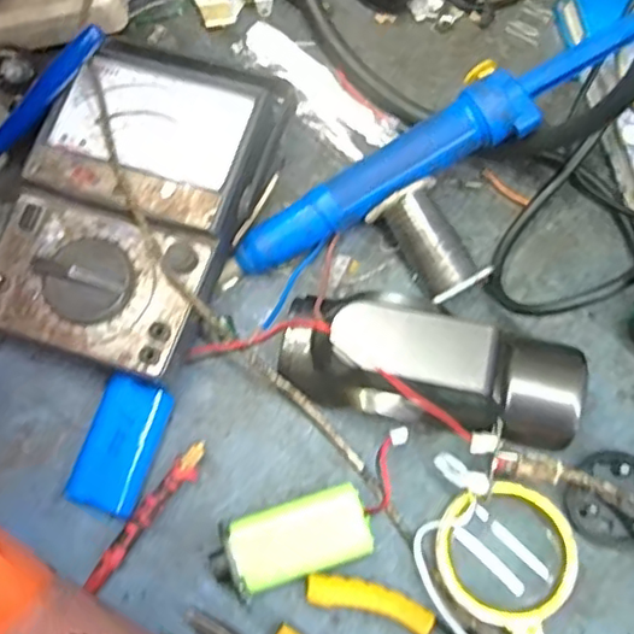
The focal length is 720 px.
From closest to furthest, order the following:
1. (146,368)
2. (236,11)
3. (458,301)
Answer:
(146,368) < (458,301) < (236,11)

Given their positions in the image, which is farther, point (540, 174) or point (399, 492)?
point (540, 174)

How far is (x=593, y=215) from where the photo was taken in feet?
1.389

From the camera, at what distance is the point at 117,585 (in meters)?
0.367

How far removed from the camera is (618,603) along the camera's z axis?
36.6 centimetres

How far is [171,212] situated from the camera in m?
0.366

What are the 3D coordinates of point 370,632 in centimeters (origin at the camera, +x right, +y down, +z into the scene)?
(2.7, 16.0, 36.2)

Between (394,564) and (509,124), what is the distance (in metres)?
0.237

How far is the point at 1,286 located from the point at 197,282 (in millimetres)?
99

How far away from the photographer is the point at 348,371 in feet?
1.198

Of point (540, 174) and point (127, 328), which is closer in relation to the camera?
point (127, 328)

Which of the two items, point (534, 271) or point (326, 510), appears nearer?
point (326, 510)

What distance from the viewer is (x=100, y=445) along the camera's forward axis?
367 mm

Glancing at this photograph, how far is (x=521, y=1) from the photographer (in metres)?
0.460

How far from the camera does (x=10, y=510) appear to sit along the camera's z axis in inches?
14.72

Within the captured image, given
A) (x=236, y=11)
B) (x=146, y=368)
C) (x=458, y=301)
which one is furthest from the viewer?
(x=236, y=11)

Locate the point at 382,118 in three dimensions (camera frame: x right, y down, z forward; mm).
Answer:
(39, -117, 432)

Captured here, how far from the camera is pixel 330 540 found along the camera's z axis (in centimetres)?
35.8

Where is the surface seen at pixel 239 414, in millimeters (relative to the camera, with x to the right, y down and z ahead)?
(-42, 53, 391)

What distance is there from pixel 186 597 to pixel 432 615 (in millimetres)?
125

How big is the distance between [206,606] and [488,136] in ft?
0.938

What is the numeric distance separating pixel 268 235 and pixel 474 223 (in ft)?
0.396

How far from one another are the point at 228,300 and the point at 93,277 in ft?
0.264
